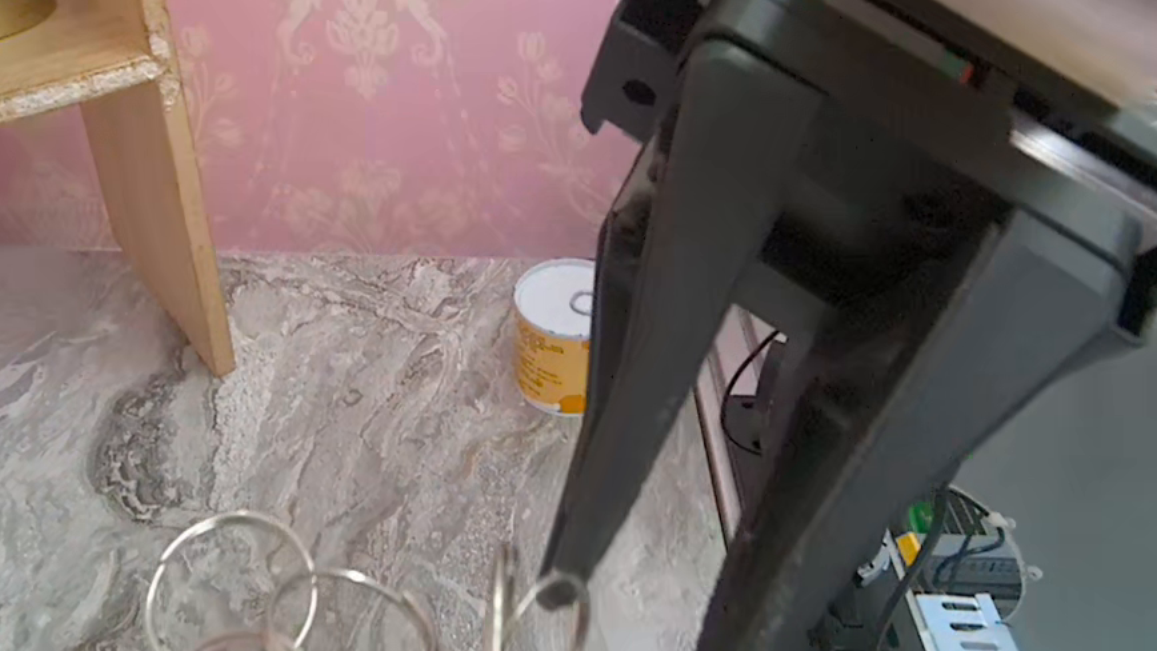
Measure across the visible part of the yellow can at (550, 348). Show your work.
Physical span ≈ 9.1 cm
Endpoints: (548, 410), (555, 260)
Span in pixels = sqrt((555 - 548)^2 + (410 - 260)^2) = 150 px
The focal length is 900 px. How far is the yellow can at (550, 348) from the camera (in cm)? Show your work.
Depth = focal length * physical span / span in pixels = 900 * 9.1 / 150 = 54.6 cm
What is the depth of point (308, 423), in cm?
56.6
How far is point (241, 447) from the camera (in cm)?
55.0
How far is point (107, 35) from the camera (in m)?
0.50
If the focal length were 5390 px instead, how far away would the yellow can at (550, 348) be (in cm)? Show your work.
Depth = focal length * physical span / span in pixels = 5390 * 9.1 / 150 = 327.0 cm
